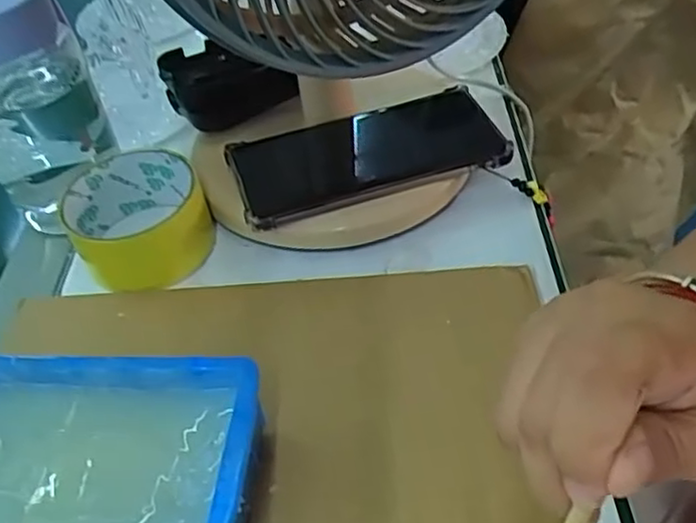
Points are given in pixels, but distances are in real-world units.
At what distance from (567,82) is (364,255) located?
1.805 feet

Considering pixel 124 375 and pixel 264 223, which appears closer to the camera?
pixel 124 375

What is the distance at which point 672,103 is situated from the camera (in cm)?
92.4

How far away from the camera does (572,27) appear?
82.5 centimetres

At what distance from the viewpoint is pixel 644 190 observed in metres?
0.951

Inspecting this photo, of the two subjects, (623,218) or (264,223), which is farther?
(623,218)

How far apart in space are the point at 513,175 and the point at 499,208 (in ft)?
0.074

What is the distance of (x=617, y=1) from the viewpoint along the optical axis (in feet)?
2.591

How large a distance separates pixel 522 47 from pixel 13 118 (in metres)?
0.613

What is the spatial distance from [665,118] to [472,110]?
1.874 feet

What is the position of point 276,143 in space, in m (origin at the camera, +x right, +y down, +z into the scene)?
(-0.047, -0.078, 0.464)

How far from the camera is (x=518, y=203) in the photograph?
43.3 centimetres

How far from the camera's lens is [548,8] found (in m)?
0.804

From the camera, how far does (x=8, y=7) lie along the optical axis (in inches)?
14.67

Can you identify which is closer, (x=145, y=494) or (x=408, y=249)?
(x=145, y=494)

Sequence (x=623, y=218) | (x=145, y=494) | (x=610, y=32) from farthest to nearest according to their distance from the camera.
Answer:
(x=623, y=218), (x=610, y=32), (x=145, y=494)

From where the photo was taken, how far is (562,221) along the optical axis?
94.8 cm

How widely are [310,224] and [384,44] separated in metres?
0.122

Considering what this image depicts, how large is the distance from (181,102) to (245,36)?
7.32 inches

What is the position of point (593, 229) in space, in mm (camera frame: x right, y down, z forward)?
(331, -43, 954)

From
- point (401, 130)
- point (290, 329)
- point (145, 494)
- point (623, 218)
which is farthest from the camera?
point (623, 218)

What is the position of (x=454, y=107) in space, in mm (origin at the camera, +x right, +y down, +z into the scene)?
(72, -104, 479)

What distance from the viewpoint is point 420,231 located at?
1.398 ft
